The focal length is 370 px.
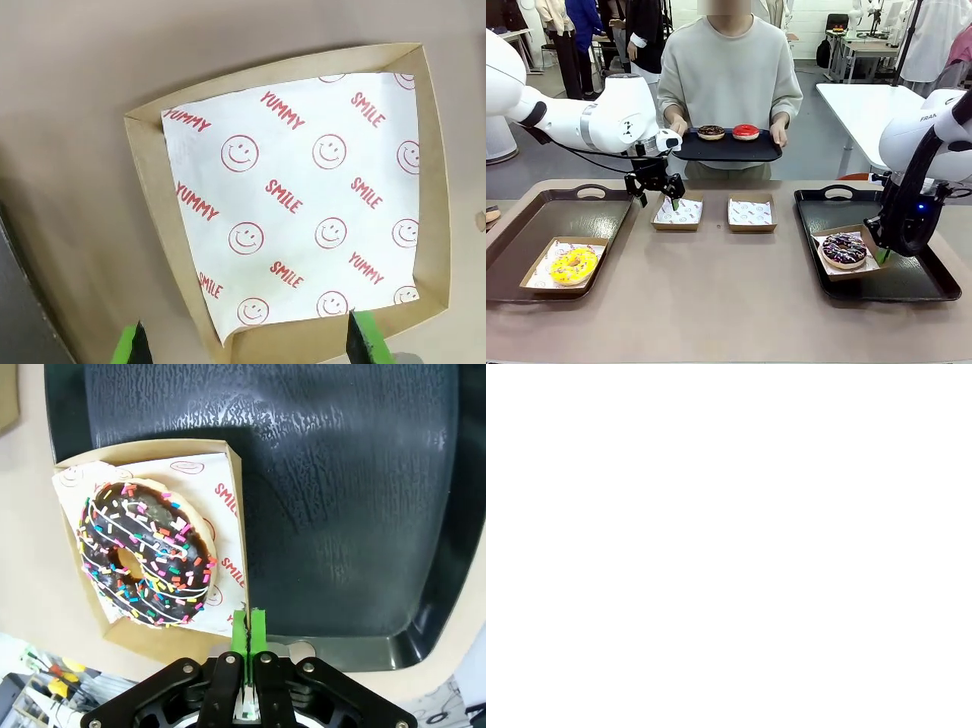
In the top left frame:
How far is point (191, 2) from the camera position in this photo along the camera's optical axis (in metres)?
0.16

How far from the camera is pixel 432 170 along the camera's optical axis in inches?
6.47

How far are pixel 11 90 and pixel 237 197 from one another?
13.0 cm

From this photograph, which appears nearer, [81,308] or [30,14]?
[30,14]

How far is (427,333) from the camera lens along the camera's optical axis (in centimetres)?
21.8

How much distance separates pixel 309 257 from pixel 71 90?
149 mm

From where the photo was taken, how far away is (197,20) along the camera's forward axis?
0.16 metres

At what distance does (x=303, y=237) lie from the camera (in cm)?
18.9

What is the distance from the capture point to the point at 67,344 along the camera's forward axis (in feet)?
0.63

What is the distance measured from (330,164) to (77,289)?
6.02 inches

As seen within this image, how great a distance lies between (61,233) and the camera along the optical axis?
0.584 ft

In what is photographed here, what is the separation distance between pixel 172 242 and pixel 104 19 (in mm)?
111

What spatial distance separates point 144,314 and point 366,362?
132 mm

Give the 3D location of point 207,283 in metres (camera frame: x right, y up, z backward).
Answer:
(-0.018, -0.051, -0.182)

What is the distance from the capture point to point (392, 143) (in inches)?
7.02

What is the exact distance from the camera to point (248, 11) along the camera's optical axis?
164mm

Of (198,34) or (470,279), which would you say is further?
(470,279)

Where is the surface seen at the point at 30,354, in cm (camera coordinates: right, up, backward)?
(-13.7, -10.6, -18.8)

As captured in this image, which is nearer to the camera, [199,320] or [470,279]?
[199,320]

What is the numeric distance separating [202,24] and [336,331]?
0.17m

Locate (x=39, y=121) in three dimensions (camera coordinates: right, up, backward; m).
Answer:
(-0.102, 0.032, -0.164)
